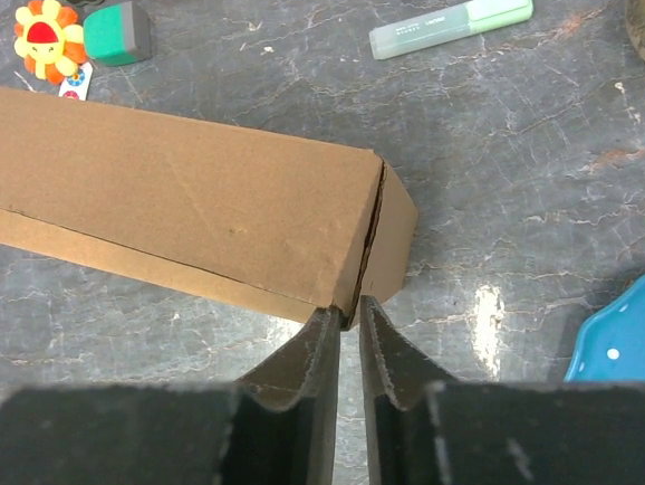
**Question:** Switching this landscape shot to portrait by rotating it 90 degrees to the right, is the highlighter at pixel (504, 8) below or above the teal block at pixel (117, 38)?
**Answer:** below

**Question:** Would it be wrong to deny that the highlighter at pixel (504, 8) is to the left of the teal block at pixel (117, 38), from the camera's perspective?
**Answer:** no

